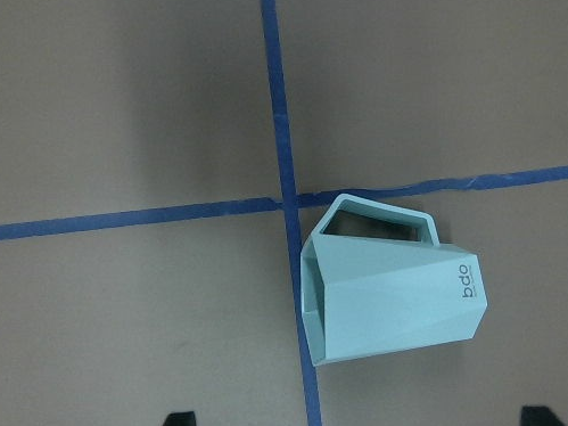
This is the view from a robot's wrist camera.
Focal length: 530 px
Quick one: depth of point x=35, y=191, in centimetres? 35.5 centimetres.
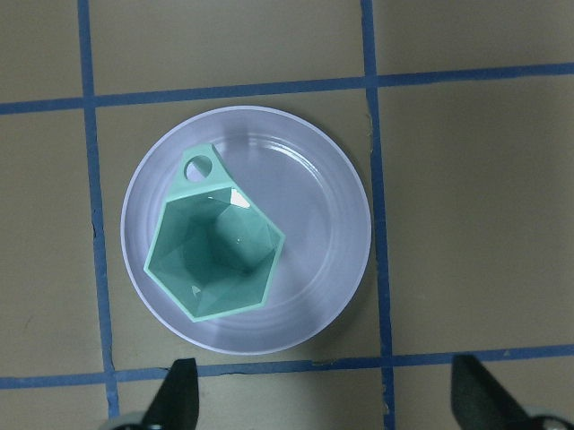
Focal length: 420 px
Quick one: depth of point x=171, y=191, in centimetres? 25.6 centimetres.
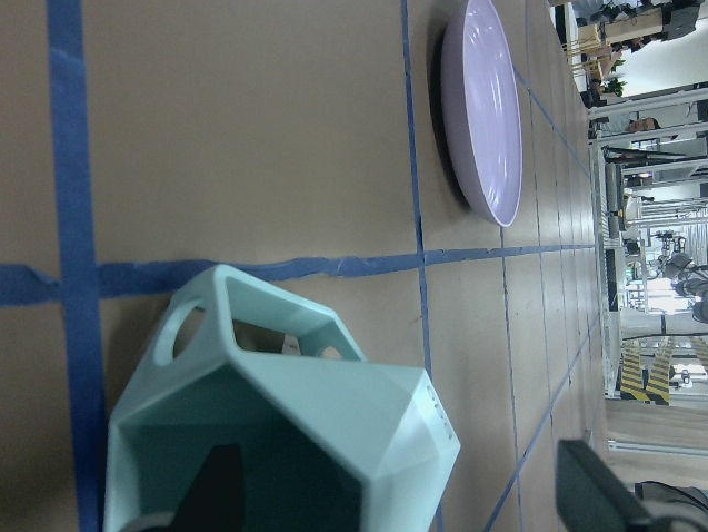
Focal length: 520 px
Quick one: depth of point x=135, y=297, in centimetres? 15.0 centimetres.
